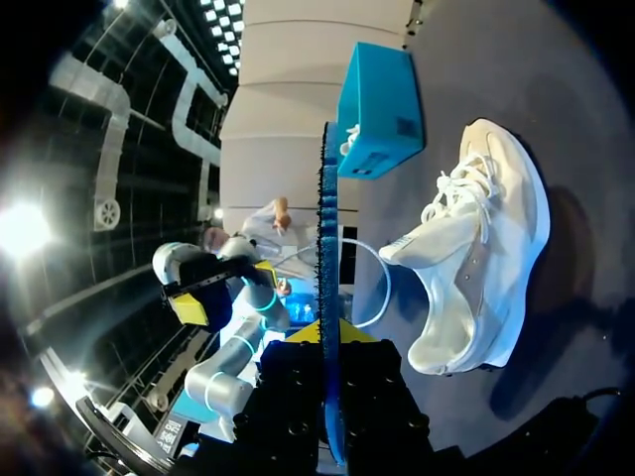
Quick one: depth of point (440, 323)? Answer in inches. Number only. 8.0
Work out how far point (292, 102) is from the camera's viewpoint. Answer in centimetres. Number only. 169.1
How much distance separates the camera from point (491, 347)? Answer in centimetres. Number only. 14.2
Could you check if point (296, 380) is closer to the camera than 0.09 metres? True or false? True
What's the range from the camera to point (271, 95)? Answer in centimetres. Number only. 167.3
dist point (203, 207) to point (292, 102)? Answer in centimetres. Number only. 533.2
